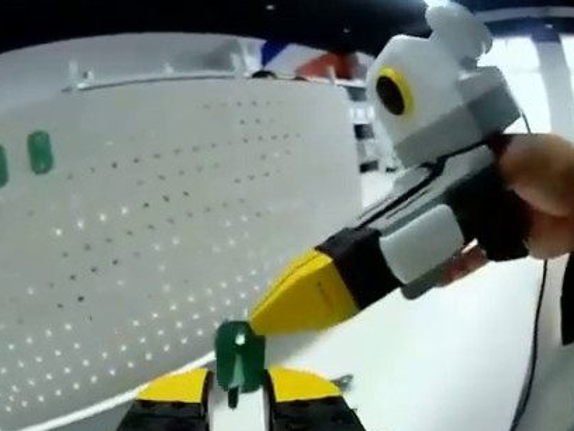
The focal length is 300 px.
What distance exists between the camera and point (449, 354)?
12.18 inches

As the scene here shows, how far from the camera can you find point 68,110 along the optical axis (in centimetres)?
23.3

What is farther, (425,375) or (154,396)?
(425,375)

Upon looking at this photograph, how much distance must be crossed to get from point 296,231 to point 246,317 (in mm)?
152

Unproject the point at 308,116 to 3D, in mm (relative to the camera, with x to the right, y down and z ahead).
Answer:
(40, -164, 479)

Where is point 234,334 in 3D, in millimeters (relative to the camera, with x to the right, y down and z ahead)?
(-21, 50, 116)

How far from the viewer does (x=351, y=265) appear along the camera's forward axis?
108 millimetres

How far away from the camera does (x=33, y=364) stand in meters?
0.21

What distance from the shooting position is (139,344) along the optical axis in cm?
30.2

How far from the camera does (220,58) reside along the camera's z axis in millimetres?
2774

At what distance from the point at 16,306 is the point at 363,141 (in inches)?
164.60

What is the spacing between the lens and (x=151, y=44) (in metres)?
2.46

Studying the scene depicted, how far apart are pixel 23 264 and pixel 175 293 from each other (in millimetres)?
184

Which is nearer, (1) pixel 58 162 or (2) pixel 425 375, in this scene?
(1) pixel 58 162

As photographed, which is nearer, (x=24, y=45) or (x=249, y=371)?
(x=249, y=371)

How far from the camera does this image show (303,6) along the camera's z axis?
2.88m

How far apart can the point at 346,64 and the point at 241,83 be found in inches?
196.85

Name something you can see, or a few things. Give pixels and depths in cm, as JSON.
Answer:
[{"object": "green hook", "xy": [235, 358], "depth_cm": 11.1}]
